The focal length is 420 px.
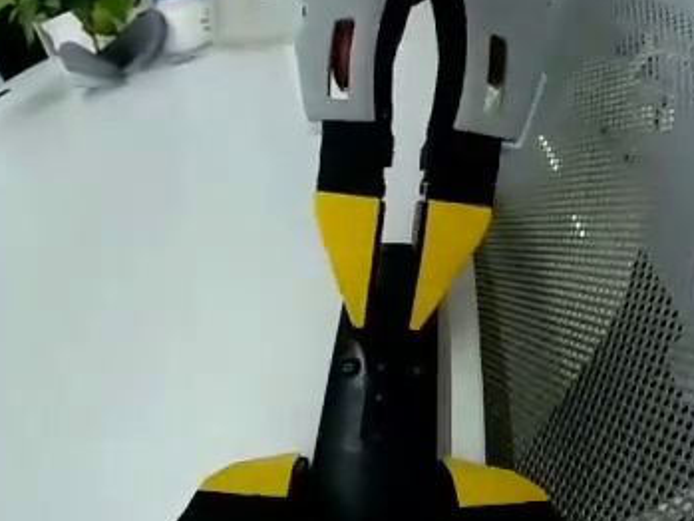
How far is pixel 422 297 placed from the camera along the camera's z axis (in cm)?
13.9

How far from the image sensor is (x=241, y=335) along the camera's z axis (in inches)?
6.86

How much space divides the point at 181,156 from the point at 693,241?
12.89 inches

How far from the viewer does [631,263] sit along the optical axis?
0.148m

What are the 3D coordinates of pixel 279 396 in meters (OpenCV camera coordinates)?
(-0.026, 0.051, 0.152)

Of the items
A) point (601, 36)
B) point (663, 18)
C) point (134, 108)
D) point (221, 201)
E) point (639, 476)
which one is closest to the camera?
point (639, 476)

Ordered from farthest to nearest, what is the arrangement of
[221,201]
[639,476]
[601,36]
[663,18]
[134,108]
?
[134,108], [221,201], [601,36], [663,18], [639,476]

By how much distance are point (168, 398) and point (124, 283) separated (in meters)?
0.080

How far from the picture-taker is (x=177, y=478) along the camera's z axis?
126mm

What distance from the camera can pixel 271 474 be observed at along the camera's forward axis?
0.095m

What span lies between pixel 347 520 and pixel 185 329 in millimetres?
116

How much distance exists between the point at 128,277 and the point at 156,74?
0.436 metres

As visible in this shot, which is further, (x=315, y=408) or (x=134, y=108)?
(x=134, y=108)

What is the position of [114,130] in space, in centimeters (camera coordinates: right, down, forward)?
(-23.7, -12.9, 36.3)

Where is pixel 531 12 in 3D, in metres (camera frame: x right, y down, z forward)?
(0.058, -0.080, 0.109)

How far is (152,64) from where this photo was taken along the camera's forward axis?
0.547 meters

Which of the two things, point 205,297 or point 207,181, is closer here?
point 205,297

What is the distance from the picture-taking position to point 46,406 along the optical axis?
0.144m

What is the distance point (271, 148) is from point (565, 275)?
0.723 feet

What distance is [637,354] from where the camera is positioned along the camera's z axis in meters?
0.134

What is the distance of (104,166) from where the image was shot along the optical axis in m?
0.305

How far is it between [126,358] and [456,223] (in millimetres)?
148
